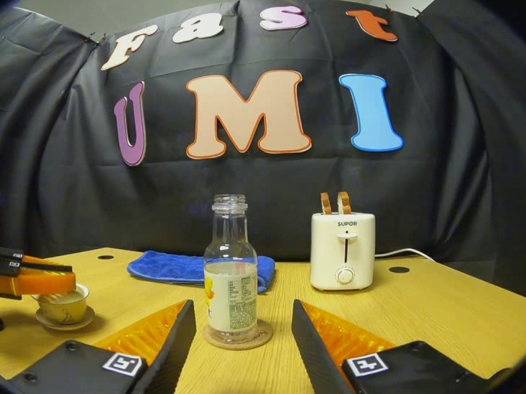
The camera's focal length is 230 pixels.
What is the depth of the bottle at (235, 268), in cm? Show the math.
Actual size: about 5.5 cm
Edges: (204, 269), (256, 268)
Size in the image = sqrt((256 - 204)^2 + (269 - 268)^2) = 52 px
Distance = focal length * actual size / size in the image = 230 * 5.5 / 52 = 24.3 cm
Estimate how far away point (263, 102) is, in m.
0.616
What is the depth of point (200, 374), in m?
0.165
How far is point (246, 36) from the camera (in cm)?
62.5
